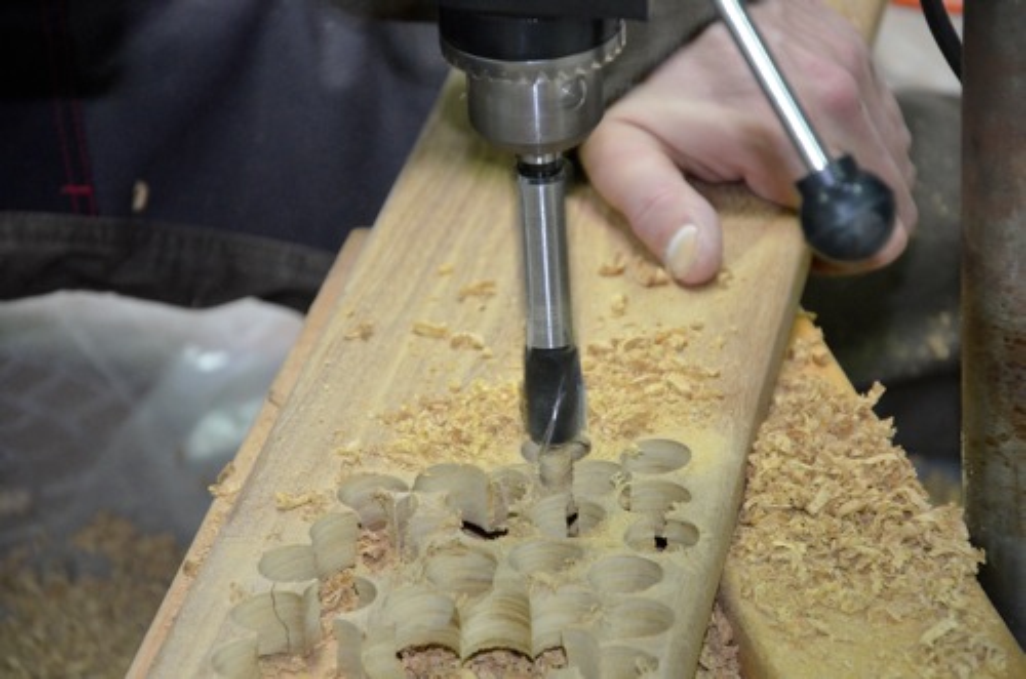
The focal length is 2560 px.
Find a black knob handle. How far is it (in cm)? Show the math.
Location: (846, 212)
Endpoints: (830, 163), (864, 259)
Size in the image = sqrt((864 - 830)^2 + (259 - 163)^2) = 102 px
Actual size ≈ 3.3 cm
Distance = focal length * actual size / size in the image = 2560 * 3.3 / 102 = 82.8 cm
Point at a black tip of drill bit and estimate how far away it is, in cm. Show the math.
Location: (555, 394)
Endpoints: (550, 349), (557, 444)
Size in the image = sqrt((557 - 550)^2 + (444 - 349)^2) = 95 px
Actual size ≈ 3.9 cm
Distance = focal length * actual size / size in the image = 2560 * 3.9 / 95 = 105.1 cm
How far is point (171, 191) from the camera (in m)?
1.55
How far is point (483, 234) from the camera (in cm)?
120.8
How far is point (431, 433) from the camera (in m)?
1.07
